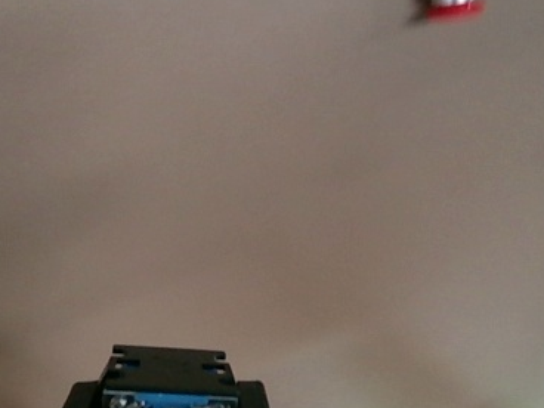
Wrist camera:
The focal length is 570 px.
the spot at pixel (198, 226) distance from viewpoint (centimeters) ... 43.2
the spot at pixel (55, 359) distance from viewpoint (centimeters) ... 44.3
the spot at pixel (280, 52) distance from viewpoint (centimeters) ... 39.5
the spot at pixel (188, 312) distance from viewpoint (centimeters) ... 46.3
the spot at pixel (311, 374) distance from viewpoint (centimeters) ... 53.6
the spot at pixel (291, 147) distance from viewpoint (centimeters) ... 42.9
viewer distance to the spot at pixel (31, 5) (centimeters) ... 33.1
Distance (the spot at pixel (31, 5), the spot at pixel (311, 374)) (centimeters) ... 39.0
